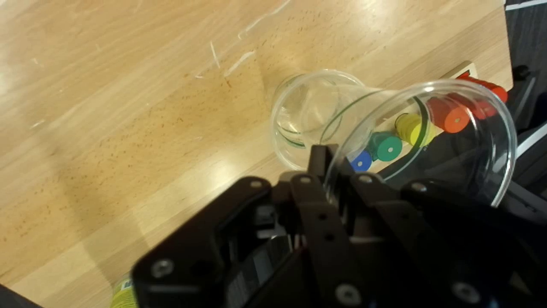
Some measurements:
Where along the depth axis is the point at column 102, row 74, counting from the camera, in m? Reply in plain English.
The point at column 102, row 74 is at a depth of 0.31 meters.
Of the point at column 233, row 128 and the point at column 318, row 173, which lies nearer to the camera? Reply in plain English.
Weighing the point at column 233, row 128 against the point at column 318, row 173 for camera distance, the nearer is the point at column 318, row 173.
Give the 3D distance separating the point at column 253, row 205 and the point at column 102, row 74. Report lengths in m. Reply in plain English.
A straight line from the point at column 253, row 205 to the point at column 102, row 74 would be 0.27 meters long.
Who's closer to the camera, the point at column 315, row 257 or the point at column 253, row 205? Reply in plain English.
Depth-wise, of the point at column 315, row 257 and the point at column 253, row 205, the nearer is the point at column 315, row 257.
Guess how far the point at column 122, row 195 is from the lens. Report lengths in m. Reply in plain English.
The depth of the point at column 122, row 195 is 0.37 meters.
